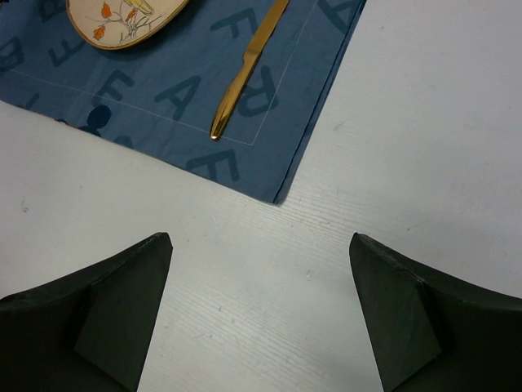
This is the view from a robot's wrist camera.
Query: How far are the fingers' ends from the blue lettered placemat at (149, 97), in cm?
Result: ~30.4 centimeters
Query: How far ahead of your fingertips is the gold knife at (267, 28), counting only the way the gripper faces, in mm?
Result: ~302 millimeters
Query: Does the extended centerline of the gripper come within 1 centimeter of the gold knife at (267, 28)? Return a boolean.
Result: false
